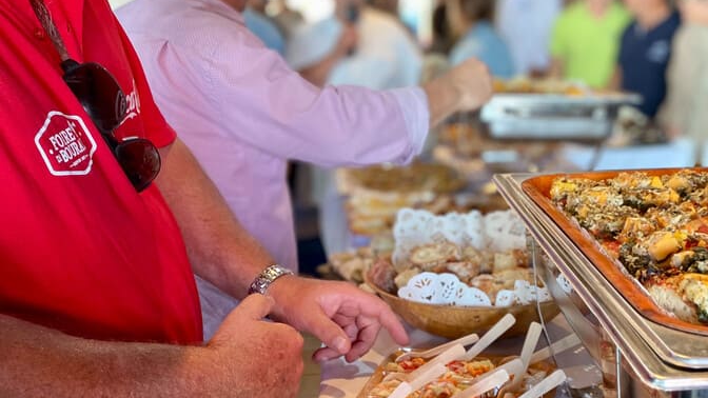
> At what distance from the camera does the metal serving tray @ (x=553, y=117) appear? Use feet.
10.9 feet
> Order the point at (x=136, y=275) and the point at (x=267, y=90) by distance to the camera: which is closest?
The point at (x=136, y=275)
> So how far is the wooden bowl @ (x=461, y=316) from the metal serving tray @ (x=553, y=117)? Use feet.
4.9 feet
> Find the distance between the wooden bowl and the camera. Use feet.
6.3 feet
> Need depth of the point at (x=219, y=64) from the camera. Use feet.
6.7 feet
> How far away from the viewer does the point at (x=172, y=318) sit? Use feet.
5.0 feet
